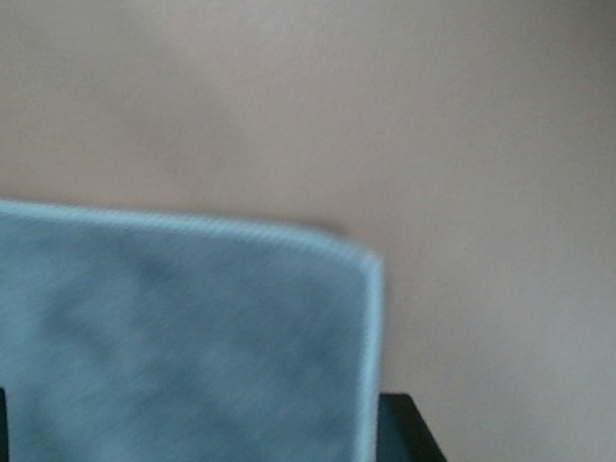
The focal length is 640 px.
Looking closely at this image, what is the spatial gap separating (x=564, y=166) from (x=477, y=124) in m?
0.042

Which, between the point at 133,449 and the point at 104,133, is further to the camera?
the point at 133,449

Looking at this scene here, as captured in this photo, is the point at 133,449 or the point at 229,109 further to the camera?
the point at 133,449

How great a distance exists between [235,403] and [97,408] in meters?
0.065

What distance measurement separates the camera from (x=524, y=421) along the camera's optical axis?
301 millimetres

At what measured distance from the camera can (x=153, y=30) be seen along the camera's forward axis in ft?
0.893

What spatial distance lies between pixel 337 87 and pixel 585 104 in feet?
0.348

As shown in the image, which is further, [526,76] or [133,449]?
[133,449]

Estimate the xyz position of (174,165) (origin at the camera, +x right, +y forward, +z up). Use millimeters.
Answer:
(-60, 282, 30)

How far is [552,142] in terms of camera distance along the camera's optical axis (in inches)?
11.16

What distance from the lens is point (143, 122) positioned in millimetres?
278

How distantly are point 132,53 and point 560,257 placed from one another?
8.24 inches

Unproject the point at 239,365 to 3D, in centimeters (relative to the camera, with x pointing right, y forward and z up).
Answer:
(-3.2, 29.3, -6.1)

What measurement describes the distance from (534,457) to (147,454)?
176 millimetres

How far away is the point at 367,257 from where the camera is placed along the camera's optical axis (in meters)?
0.289

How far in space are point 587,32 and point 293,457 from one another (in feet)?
0.747

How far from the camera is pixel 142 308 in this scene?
0.945 ft

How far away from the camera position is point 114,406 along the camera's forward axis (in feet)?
0.971

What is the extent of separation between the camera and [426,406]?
0.985 feet

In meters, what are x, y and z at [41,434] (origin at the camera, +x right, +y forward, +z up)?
(-0.126, 0.298, -0.097)

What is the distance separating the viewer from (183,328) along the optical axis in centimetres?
29.0
